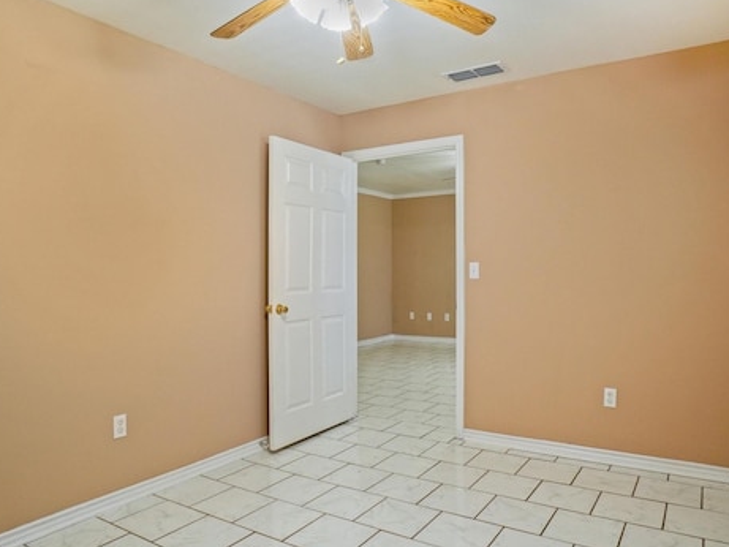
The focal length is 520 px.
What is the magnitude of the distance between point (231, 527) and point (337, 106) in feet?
9.64

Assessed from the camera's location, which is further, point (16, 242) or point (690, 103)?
point (690, 103)

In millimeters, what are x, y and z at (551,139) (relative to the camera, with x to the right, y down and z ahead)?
(1185, -846, 3269)

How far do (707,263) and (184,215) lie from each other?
2.93 meters

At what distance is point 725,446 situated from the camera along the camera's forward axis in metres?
2.76

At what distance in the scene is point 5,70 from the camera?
2286 mm

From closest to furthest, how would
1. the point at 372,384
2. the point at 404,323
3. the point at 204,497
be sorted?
the point at 204,497 < the point at 372,384 < the point at 404,323

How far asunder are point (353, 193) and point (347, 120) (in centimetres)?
61

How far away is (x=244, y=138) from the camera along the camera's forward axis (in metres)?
3.39

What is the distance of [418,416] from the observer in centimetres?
417

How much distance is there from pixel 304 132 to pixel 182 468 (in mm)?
2411

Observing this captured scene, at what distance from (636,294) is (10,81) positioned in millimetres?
3332

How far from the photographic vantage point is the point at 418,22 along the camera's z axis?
260cm

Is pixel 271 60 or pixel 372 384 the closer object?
pixel 271 60

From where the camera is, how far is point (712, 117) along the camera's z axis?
9.17 feet

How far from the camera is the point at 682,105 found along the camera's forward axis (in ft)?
9.44

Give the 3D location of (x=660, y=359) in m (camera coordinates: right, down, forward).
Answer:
(1.70, 0.50, 2.93)

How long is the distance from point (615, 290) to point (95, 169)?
2.91 metres

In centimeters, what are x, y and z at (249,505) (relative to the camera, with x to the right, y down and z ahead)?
(-58, 117, 263)

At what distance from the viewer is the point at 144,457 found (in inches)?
110

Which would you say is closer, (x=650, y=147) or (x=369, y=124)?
(x=650, y=147)

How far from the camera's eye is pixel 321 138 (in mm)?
4068

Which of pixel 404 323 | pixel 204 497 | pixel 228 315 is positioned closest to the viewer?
pixel 204 497
